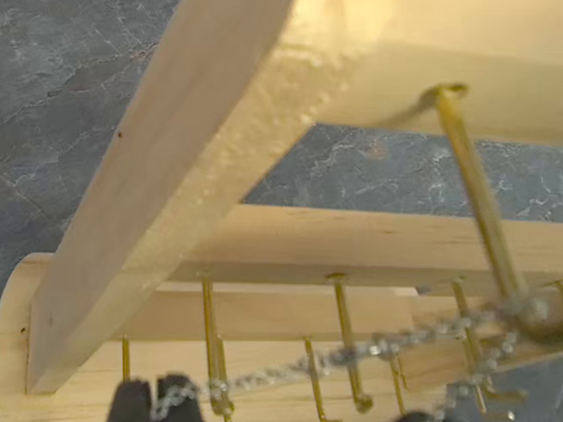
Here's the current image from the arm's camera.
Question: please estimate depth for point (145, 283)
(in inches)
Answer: Roughly 5.2 in from the viewpoint.

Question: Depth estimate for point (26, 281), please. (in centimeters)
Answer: Its depth is about 28.8 cm.

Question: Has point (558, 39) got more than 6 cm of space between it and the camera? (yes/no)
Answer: Yes

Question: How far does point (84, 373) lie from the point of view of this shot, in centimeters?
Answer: Somewhere near 28.8 cm.

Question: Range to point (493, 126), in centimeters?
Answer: Close to 10.2 cm.

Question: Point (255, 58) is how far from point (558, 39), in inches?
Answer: Straight line: 1.8 in.

